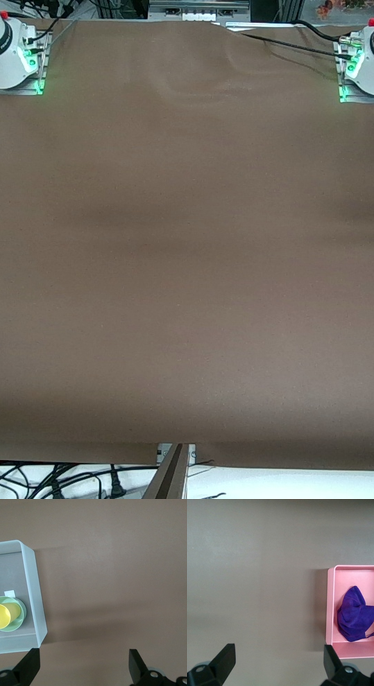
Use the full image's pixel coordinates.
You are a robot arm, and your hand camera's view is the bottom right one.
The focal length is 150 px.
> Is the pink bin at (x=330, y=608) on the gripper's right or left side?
That's right.
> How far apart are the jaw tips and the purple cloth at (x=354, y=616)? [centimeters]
About 45.0 centimeters straight-line.
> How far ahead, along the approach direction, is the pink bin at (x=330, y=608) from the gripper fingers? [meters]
Roughly 0.368 meters ahead of the tips.
